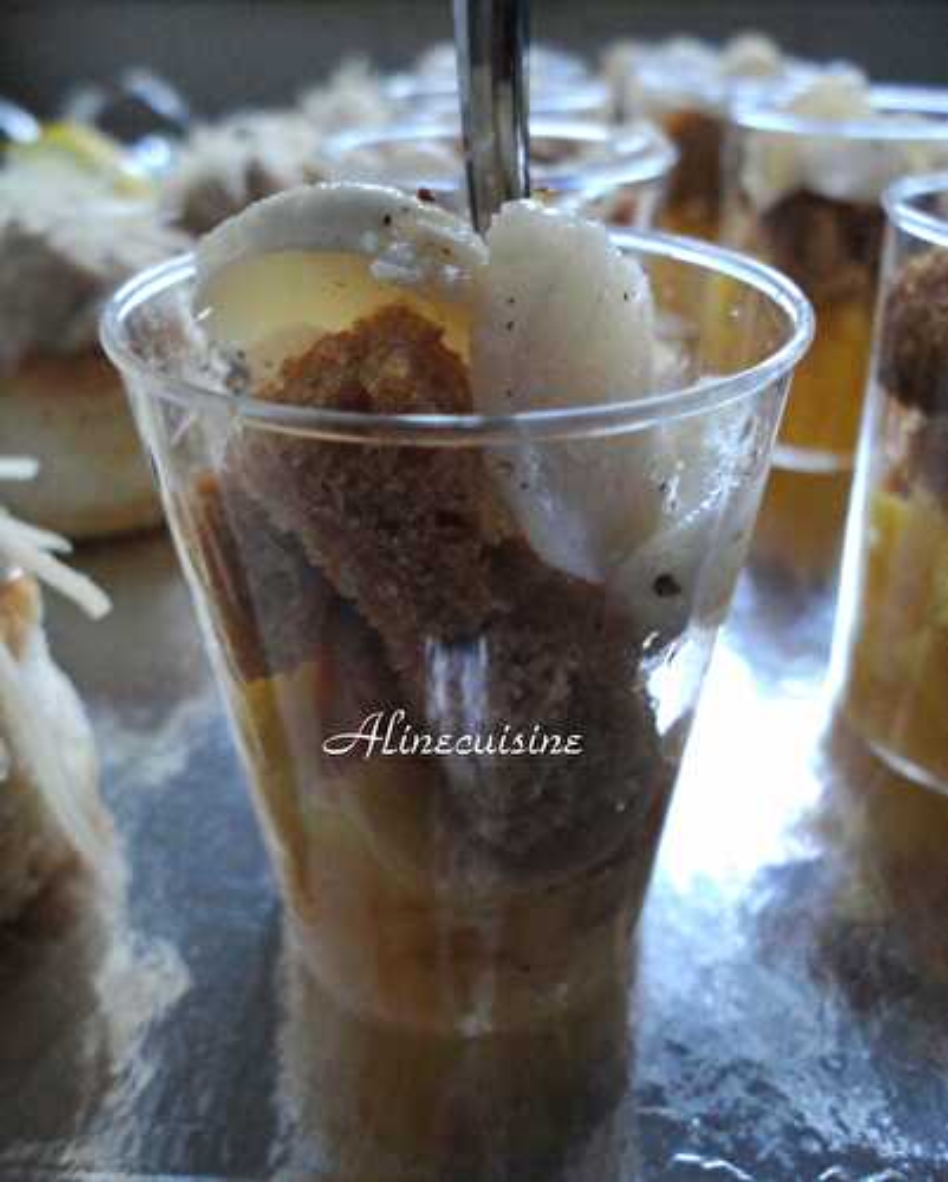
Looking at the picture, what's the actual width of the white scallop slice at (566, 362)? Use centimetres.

The white scallop slice at (566, 362): about 1.3 cm.

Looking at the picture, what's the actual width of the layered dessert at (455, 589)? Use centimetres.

The layered dessert at (455, 589): about 3.9 cm.

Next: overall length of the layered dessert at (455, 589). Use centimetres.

Roughly 6.1 cm.

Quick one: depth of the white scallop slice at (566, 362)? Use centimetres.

The camera is 15.0 cm from the white scallop slice at (566, 362).

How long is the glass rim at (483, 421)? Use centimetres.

It's about 4.8 cm long.

